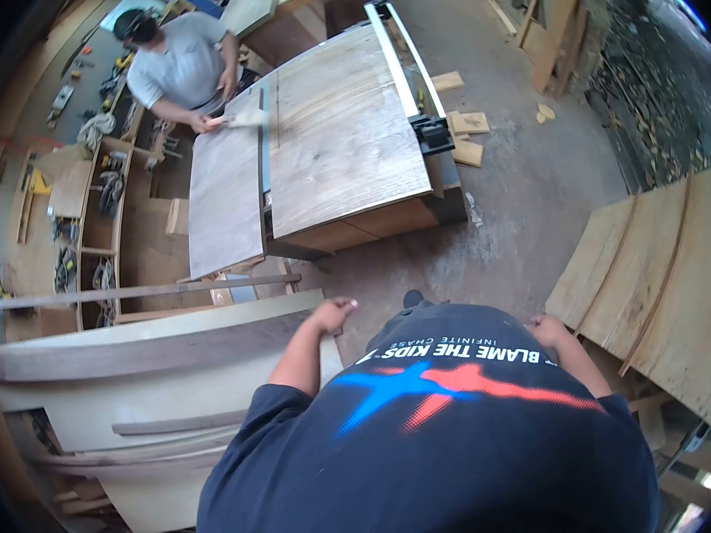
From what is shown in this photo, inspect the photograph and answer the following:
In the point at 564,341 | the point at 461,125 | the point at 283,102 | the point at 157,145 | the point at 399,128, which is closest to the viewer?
the point at 564,341

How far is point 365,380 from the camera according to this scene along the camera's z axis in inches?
10.03

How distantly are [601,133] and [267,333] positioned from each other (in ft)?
7.323

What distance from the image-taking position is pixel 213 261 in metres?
0.856

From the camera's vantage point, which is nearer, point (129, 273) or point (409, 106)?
point (409, 106)

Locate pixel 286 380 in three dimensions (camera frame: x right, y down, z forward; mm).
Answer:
(-118, 191, 424)

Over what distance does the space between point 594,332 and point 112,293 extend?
2.355 m

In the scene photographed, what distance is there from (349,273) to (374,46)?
1.230 m

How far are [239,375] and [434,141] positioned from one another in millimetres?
1345

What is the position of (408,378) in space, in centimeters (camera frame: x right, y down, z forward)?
(5.1, 10.9, 24.9)

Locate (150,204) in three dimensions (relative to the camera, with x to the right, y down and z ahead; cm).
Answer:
(-150.8, -46.6, 156.1)

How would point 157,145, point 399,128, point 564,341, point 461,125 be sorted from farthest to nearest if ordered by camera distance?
1. point 157,145
2. point 461,125
3. point 399,128
4. point 564,341

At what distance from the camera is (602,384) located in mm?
298

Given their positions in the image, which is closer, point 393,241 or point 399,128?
point 399,128

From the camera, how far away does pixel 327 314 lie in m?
0.612

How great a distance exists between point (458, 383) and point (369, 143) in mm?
571

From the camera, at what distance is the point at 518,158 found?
120.3cm

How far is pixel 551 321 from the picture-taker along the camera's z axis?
512 millimetres

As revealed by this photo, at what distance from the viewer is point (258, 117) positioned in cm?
70.2

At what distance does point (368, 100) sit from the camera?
630 mm

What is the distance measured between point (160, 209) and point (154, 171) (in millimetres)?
501

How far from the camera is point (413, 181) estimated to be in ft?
1.862
